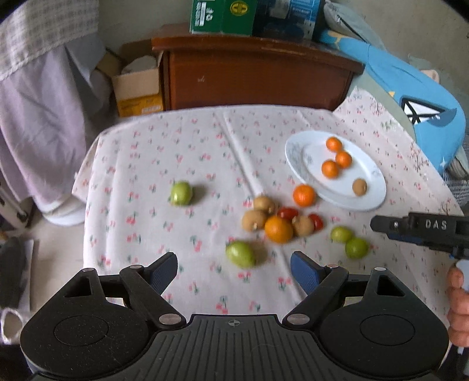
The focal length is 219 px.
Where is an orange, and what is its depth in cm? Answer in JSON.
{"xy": [278, 229], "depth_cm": 24.0}
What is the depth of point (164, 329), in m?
0.056
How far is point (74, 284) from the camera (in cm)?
7.0
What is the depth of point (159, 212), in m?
0.265
